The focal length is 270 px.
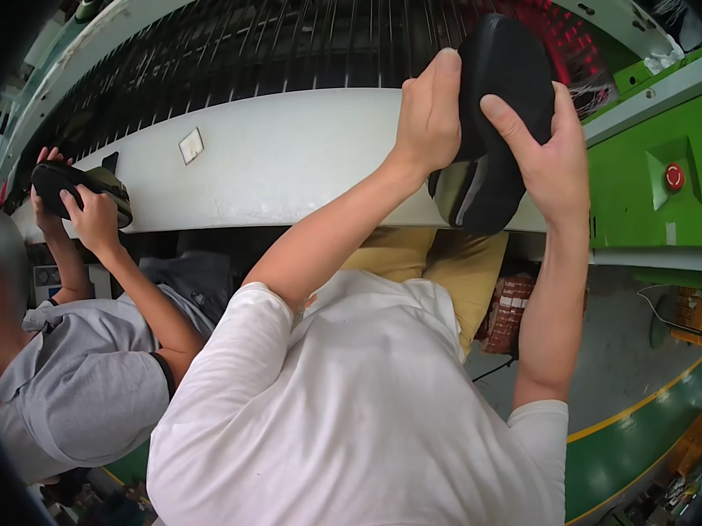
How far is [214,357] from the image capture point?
8.48 inches

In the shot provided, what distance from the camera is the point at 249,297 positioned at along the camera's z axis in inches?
11.34

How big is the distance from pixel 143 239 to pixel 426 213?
0.854 metres

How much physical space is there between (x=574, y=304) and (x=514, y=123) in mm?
194

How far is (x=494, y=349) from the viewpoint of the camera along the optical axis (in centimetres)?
61.9

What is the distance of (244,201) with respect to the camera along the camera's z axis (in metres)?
0.406

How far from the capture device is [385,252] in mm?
516

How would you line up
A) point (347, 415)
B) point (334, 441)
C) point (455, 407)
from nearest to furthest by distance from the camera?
point (334, 441) → point (347, 415) → point (455, 407)

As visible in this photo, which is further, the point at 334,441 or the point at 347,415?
the point at 347,415

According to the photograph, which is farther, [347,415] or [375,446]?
[347,415]

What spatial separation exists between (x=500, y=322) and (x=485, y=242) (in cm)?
22.0

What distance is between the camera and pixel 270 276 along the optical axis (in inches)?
12.28

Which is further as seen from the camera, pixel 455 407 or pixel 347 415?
pixel 455 407

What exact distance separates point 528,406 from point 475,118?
0.339 m

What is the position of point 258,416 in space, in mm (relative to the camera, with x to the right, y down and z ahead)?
(-74, 119, 176)

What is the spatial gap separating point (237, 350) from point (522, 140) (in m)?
0.312

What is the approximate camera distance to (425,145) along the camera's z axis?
220mm

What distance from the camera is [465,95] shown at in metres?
0.177

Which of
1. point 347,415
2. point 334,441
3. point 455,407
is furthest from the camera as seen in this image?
point 455,407

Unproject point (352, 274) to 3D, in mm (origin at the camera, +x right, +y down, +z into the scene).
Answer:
(2, 20, 492)

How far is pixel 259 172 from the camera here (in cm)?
40.2

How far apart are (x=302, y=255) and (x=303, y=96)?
29.0cm

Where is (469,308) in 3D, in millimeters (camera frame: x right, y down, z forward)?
(257, 100, 538)
